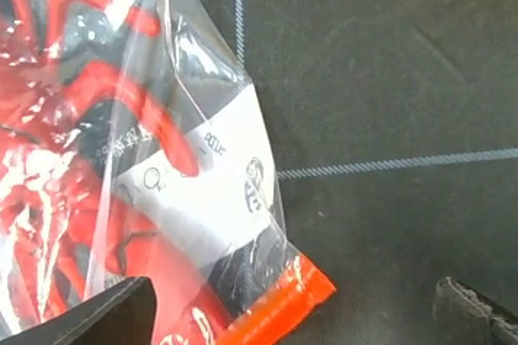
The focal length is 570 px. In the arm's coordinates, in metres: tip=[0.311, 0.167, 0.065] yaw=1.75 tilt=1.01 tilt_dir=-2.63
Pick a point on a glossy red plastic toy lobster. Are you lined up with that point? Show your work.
Glossy red plastic toy lobster: pixel (24, 114)
Going straight down, the gripper lands at: (308, 296)
Offset right in the image ≈ -0.123 m
Offset up in the image ≈ 0.065 m
Image right, in the arm's axes = (cos(yaw), sin(yaw)) = (cos(1.75), sin(1.75)) = (-0.178, 0.984)
Image up, in the arm's axes = (-sin(yaw), cos(yaw)) = (-0.984, -0.178)
Move = offset right × image right + offset up × image up = -0.123 × (-0.178, 0.984) + 0.065 × (-0.984, -0.178) = (-0.042, -0.133) m
Target = tip + move = (0.311, 0.167) + (-0.042, -0.133) = (0.269, 0.034) m
Distance to move = √((-0.042)² + (-0.133)²) = 0.139 m
Lined up (within 0.02 m)? 0.139 ≥ 0.02, so no
